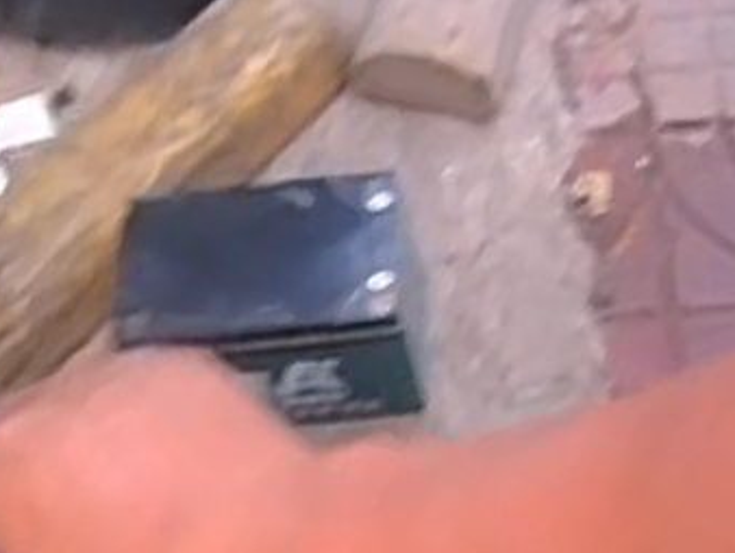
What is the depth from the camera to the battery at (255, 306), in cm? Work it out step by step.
Edge pixels: (112, 306), (423, 304)
Physical span parallel to the image plane ≈ 17.0 cm
Apparent span = √((423 − 112)² + (306 − 304)²) = 311 px
Focal length ≈ 1500 px
Distance = focal length × physical span / apparent span = 1500 × 17.0 / 311 = 82.0 cm
